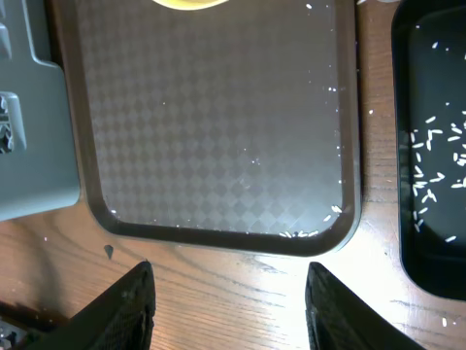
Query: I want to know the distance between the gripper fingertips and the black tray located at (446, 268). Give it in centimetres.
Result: Distance is 19.8 centimetres.
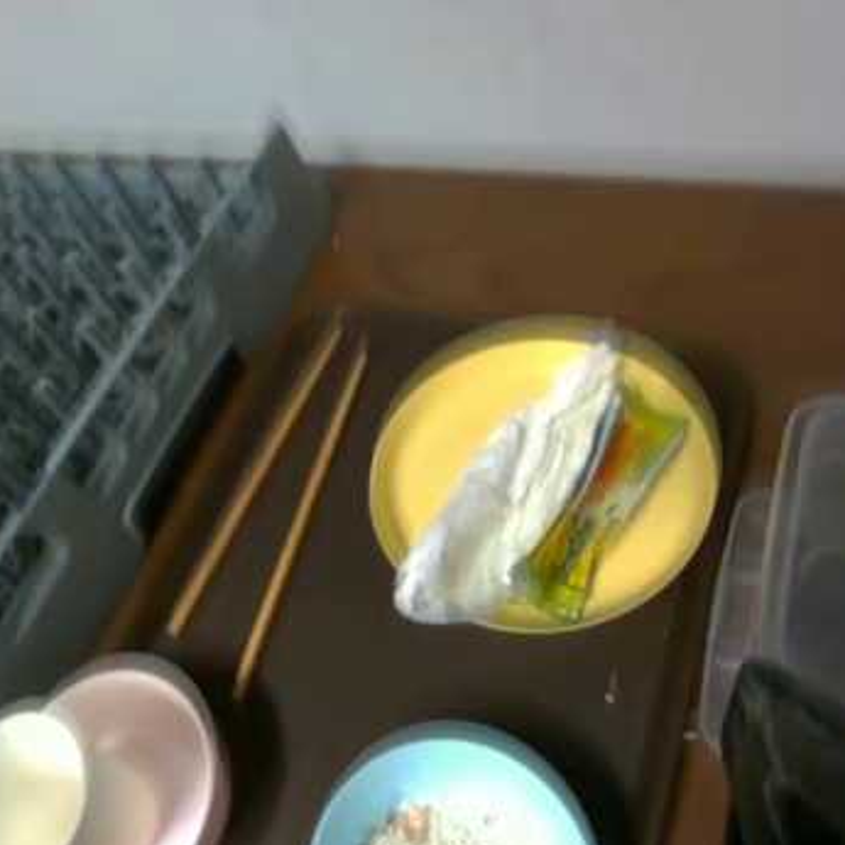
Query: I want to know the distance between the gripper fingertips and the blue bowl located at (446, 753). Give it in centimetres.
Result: Distance is 30.5 centimetres.
